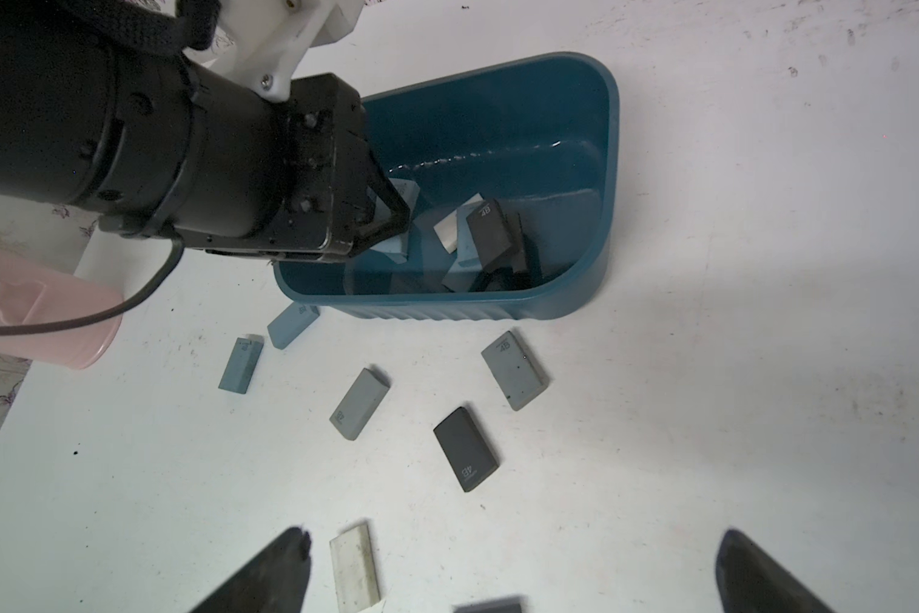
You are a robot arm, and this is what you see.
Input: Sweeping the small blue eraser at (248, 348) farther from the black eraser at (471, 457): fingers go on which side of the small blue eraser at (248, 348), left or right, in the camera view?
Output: right
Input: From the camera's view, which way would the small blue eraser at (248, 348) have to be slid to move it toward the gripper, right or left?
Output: right
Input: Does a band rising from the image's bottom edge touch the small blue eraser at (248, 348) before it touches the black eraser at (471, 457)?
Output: no
